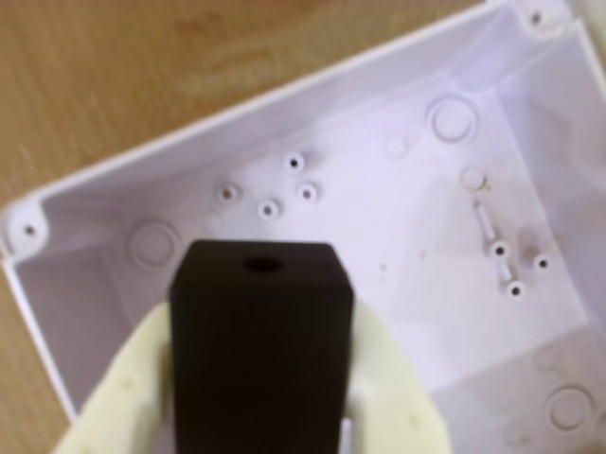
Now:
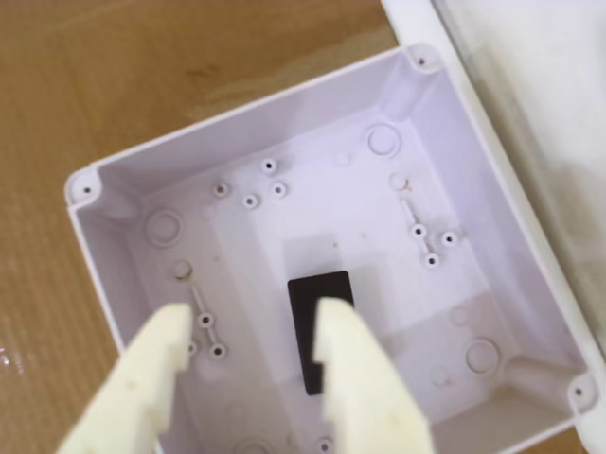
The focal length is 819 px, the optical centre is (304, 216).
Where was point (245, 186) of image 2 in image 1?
[262, 188]
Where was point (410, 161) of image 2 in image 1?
[491, 150]
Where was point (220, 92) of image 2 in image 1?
[224, 50]
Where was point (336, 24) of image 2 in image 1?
out of view
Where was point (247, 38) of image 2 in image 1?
out of view
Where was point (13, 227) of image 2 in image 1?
out of view
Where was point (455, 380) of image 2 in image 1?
[535, 438]
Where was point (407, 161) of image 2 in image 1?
[487, 150]
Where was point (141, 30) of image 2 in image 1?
out of view
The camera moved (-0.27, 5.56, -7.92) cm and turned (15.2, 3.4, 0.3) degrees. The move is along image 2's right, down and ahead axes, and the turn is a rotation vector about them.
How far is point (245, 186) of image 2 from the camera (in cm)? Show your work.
Same point in image 1: (262, 188)
Lens distortion: small
Without the rotation = (262, 188) rotated by (-15.2, -3.4, -0.3) degrees = (211, 410)
Disparity in y = 410 - 186 = 224 px
Pixels from centre = 410 - 216 = 194 px
Depth = (focal length × move down - pixels from centre × move ahead) / disparity = (819 × 5.56 - 194 × (-7.92)) / 224 = (4553.64 - (-1536.48)) / 224 = 6090.12 / 224 = 27.2 cm
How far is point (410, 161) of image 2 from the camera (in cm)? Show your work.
Same point in image 1: (491, 150)
Lens distortion: small
Without the rotation = (491, 150) rotated by (-15.2, -3.4, -0.3) degrees = (443, 368)
Disparity in y = 368 - 161 = 207 px
Pixels from centre = 368 - 216 = 152 px
Depth = (focal length × move down - pixels from centre × move ahead) / disparity = (819 × 5.56 - 152 × (-7.92)) / 207 = (4553.64 - (-1203.84)) / 207 = 5757.48 / 207 = 27.8 cm
